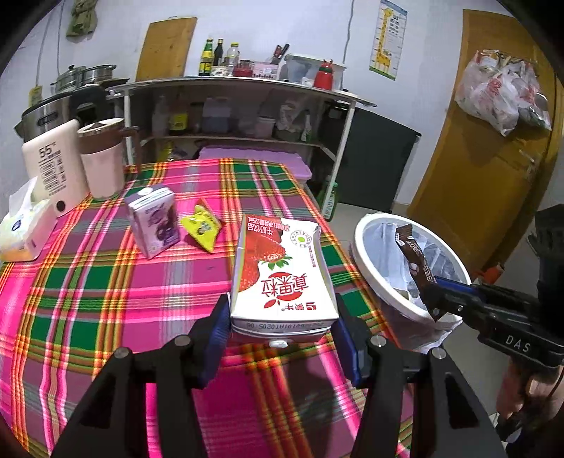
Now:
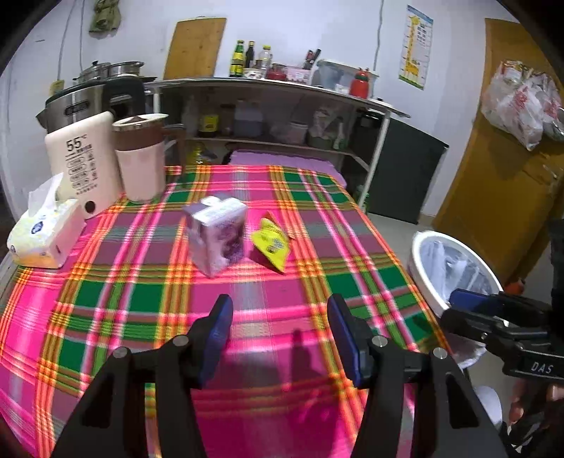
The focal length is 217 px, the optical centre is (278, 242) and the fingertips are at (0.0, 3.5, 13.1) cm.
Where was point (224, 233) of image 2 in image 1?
[154, 217]
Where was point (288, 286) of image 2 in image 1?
[215, 264]
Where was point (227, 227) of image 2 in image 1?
[155, 212]
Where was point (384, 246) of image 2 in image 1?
[323, 227]
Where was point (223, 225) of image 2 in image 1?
[151, 211]
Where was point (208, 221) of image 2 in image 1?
[139, 208]
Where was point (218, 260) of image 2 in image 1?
[153, 243]
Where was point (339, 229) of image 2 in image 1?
[277, 213]
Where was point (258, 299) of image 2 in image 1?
[186, 276]
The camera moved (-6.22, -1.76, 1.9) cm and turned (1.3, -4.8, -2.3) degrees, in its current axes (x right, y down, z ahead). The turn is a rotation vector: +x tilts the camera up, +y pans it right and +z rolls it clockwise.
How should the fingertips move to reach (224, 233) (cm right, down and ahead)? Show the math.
In image 1: (154, 217)
Lens distortion: too large to triangulate
Estimated depth ≈ 19.3 cm
Right of the camera ≈ -5.0 cm
Down from the camera ≈ -0.8 cm
Offset = (right, down, depth) − fingertips = (-5.0, -0.8, 19.3) − (0.0, 3.5, 13.1) = (-5.0, -4.3, 6.2) cm
Between the fingers? no
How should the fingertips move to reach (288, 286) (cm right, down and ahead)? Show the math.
In image 1: (215, 264)
Lens distortion: small
With the camera's turn undone = (215, 264) rotated by (-1.3, 4.8, 2.3) degrees = (233, 266)
Disparity in x = 233 − 288 = -55 px
Pixels from centre = 233 − 278 = -45 px
Depth = (focal length × move right − pixels from centre × move ahead) / disparity = (217 × (-6.22) − (-45) × 1.9) / (-55) = (-1349.74 − (-85.5)) / (-55) = -1264.24 / (-55) = 23.0 cm
Right of the camera = (x − centre x) × depth / focal length = (288 − 278) × 23.0 / 217 = 1.1 cm
Down from the camera = (y − centre y) × depth / focal length = (286 − 242) × 23.0 / 217 = 4.7 cm
Offset = (right, down, depth) − fingertips = (1.1, 4.7, 23.0) − (0.0, 3.5, 13.1) = (1.1, 1.2, 9.9) cm
Between the fingers? no
